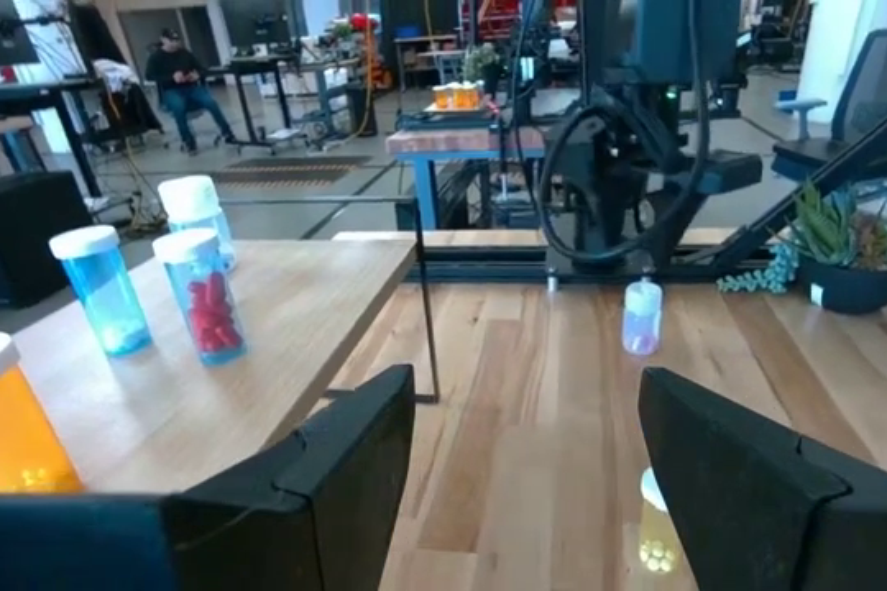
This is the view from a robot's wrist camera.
- A curtain is raised over the photo from its bottom edge. Which of the blue bottle at (82,247) or the yellow bottle at (13,453) gets covered first?
A) the yellow bottle
B) the blue bottle
- A
- Taking min over x of the image's centre point and the blue bottle at (82,247), which would be picked, the object or the centre?
A) the centre
B) the object
- B
- If this scene were split into depth-ordered layers for compositing, would the layer for the yellow bottle at (13,453) sit above the layer for the blue bottle at (82,247)?
A) yes
B) no
- A
